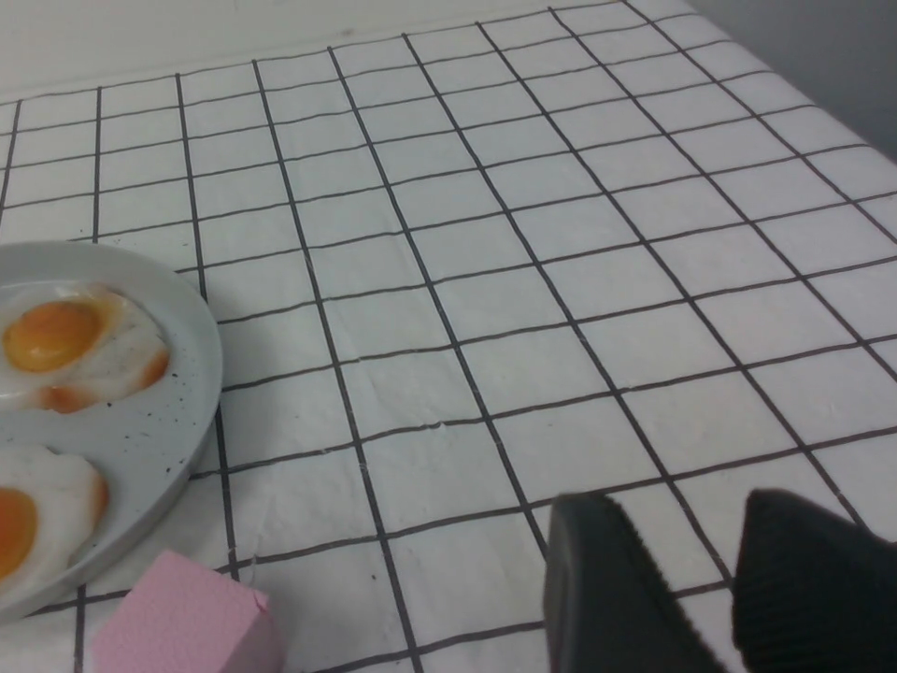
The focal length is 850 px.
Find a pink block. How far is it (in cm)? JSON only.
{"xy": [185, 622], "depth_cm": 21.8}
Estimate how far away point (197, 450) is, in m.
0.282
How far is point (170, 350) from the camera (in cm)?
34.0
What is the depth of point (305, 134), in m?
0.463
